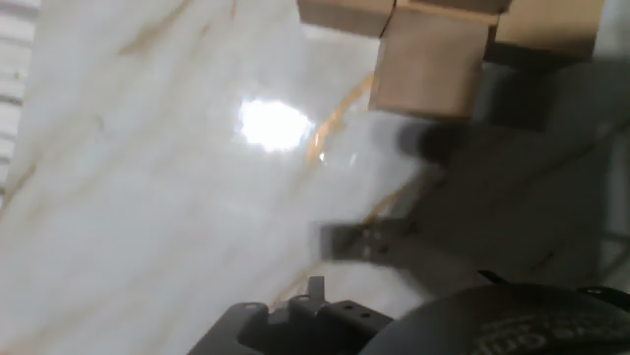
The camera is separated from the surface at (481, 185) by 13.0 inches.
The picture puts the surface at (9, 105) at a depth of 13.0 inches.
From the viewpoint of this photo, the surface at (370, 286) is 13.3 inches away.
